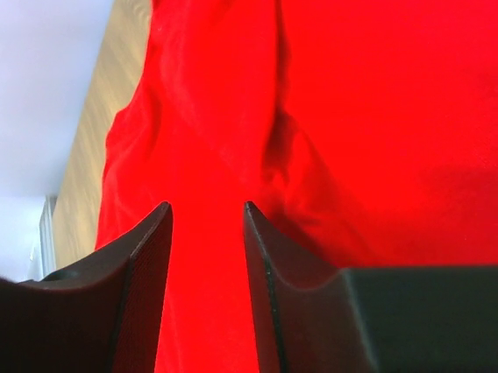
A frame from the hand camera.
1. Please say if the red cloth located at [317, 87] is on the left or right of the tool.
right
2. Along the tool's pointing axis, how far past the tip is the red cloth located at [317, 87]?
3.4 cm
